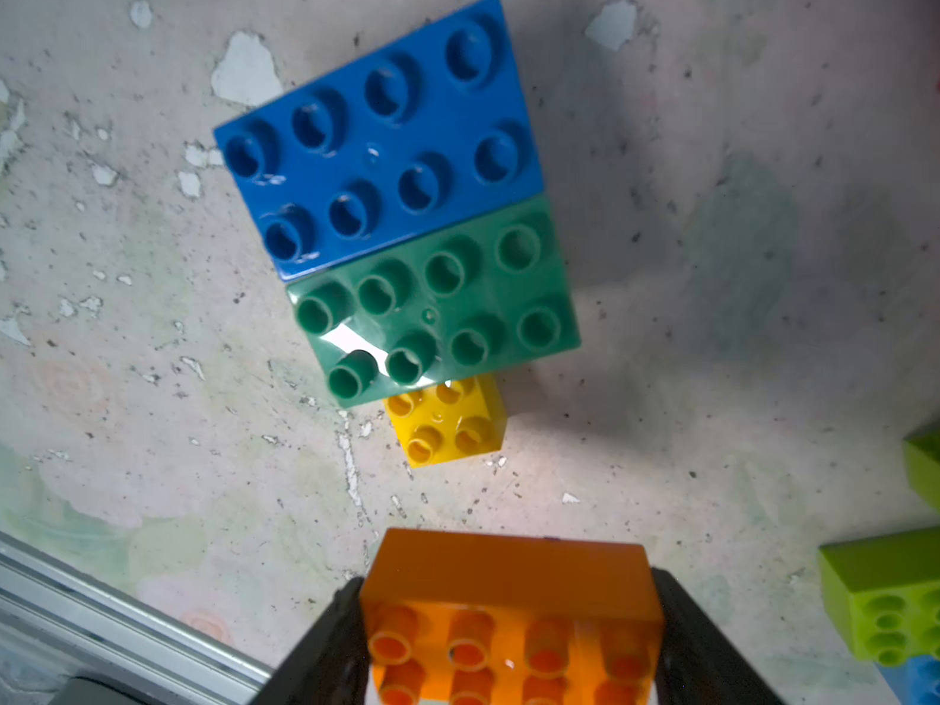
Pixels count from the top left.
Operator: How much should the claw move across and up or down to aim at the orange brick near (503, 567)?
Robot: 0.0 centimetres to the right; 1.2 centimetres up
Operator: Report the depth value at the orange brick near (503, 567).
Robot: 8.7 centimetres
